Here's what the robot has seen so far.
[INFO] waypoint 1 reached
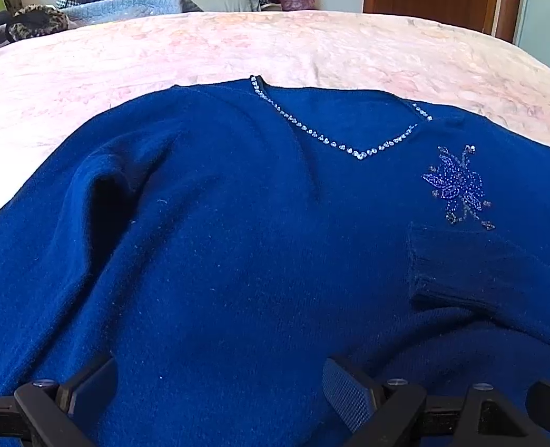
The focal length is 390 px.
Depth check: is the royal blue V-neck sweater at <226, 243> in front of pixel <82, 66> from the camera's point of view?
yep
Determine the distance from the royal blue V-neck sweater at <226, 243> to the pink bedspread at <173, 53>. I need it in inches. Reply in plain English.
Somewhere around 15.3 inches.
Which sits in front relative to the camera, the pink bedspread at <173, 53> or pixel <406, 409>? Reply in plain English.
Pixel <406, 409> is nearer the lens.
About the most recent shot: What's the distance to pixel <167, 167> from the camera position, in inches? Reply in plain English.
11.9 inches or so.
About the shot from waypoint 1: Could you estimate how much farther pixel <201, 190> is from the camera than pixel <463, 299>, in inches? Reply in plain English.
Close to 2.6 inches.
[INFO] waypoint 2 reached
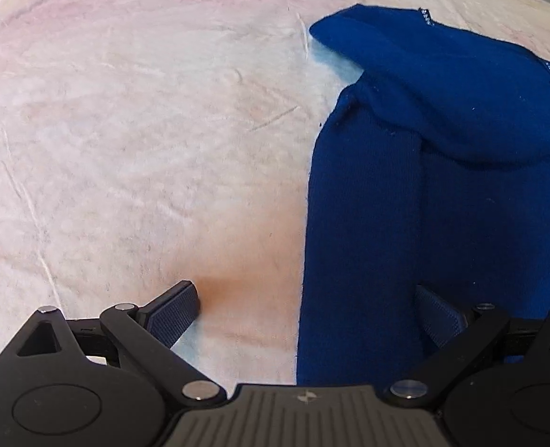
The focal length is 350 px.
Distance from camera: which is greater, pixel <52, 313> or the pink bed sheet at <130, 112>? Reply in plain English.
My answer is the pink bed sheet at <130, 112>.
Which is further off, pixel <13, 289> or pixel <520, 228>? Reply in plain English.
Pixel <520, 228> is further away.
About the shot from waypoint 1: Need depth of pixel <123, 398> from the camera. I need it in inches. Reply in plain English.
Looks like 6.6 inches.
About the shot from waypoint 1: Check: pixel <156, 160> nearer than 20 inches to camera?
yep
